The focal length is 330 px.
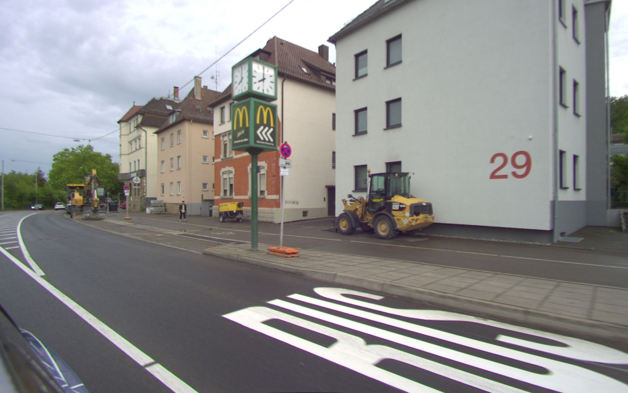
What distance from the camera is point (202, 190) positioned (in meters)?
35.8

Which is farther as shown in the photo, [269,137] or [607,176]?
[607,176]

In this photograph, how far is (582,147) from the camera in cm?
1292

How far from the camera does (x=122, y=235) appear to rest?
50.4 ft

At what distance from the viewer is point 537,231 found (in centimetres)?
1092

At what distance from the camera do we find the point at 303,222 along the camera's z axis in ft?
72.6

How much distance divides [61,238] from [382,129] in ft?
49.0

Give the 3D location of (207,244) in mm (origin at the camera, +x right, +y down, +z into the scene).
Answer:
(-3832, 1803, 12283)

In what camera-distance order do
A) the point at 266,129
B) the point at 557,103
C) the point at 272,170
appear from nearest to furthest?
the point at 266,129
the point at 557,103
the point at 272,170

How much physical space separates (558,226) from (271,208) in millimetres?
15534

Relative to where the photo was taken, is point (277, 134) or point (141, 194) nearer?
point (277, 134)

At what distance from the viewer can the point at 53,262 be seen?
8199 millimetres

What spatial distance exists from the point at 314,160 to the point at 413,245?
1401 centimetres

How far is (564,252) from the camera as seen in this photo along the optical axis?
29.9 ft

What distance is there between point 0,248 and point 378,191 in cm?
1342

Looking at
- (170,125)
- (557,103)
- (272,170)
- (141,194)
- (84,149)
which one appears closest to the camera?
(557,103)

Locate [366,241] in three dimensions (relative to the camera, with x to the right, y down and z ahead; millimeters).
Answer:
(2108, 1651, 11932)

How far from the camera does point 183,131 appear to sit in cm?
3515

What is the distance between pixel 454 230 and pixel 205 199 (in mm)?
28610

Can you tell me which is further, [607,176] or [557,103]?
[607,176]

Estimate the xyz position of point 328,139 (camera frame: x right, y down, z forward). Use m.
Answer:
(1.49, -4.16, 24.83)

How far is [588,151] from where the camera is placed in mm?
13520

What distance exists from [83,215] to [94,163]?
47.3 metres
